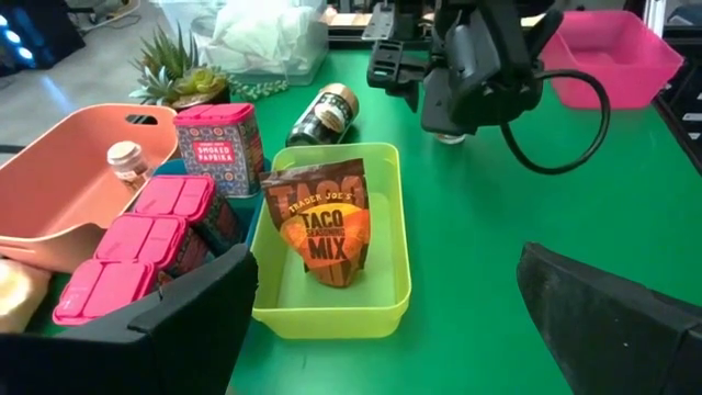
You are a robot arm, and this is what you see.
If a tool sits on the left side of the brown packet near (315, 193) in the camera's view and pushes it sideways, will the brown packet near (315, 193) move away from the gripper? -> No
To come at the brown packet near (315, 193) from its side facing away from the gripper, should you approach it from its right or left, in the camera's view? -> Left
